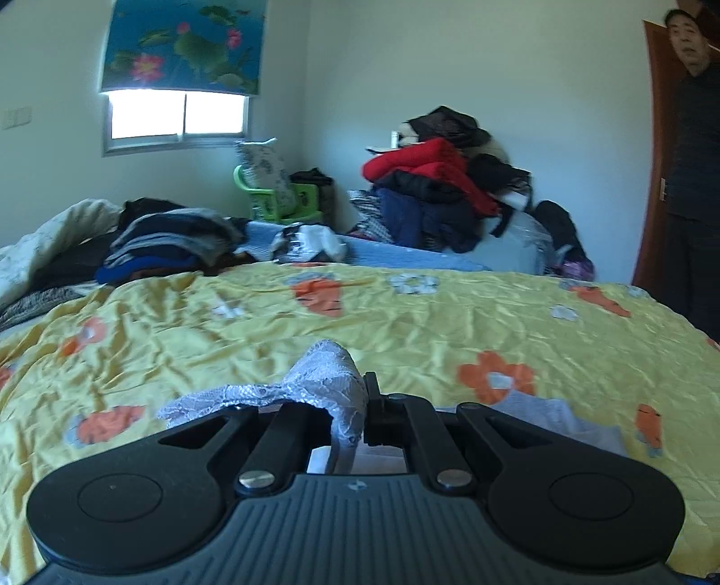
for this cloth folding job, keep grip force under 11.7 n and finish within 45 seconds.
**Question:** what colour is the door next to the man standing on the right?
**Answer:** brown

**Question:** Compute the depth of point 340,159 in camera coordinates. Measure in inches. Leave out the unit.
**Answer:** 98.0

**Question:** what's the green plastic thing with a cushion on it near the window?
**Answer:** a chair

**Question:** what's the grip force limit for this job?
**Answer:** 11.7 n

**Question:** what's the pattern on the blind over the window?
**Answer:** pink flowers and green leaves

